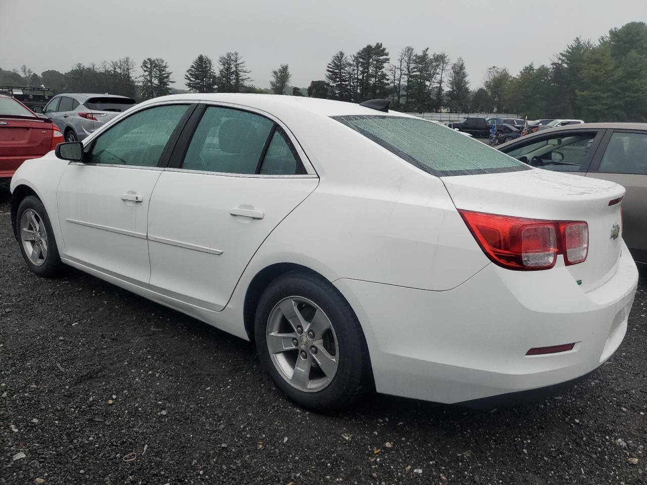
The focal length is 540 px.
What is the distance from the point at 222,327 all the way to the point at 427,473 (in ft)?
4.41

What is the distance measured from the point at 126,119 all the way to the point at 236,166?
1.26 metres

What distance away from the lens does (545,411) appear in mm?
2729

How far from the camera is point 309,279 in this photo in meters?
2.45

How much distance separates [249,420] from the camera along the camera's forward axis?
2.57 m

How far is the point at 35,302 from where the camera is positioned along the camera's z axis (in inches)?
156

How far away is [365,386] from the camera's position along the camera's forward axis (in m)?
2.43

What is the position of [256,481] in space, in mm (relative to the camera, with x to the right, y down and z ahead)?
(-271, 962, 2152)

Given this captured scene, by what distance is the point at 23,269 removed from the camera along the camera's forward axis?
472 centimetres

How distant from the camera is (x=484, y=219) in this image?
2.07 metres

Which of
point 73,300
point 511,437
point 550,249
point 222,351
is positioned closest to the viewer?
point 550,249

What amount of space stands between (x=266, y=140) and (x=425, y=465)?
1.74 meters

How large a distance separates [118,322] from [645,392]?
3269mm

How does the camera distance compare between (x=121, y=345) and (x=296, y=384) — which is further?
(x=121, y=345)

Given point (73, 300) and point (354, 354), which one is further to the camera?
point (73, 300)

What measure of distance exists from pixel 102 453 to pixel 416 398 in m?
1.36

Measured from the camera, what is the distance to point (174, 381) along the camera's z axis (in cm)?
292

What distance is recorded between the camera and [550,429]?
257 cm

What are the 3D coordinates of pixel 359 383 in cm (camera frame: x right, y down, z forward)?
(16, 63, 239)

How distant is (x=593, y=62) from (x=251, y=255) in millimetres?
88316

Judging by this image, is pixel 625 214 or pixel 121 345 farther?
pixel 625 214

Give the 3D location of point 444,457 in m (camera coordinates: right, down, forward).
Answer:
(0.53, 0.94, 2.34)

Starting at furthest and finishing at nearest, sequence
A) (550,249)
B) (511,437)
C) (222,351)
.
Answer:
(222,351) > (511,437) > (550,249)
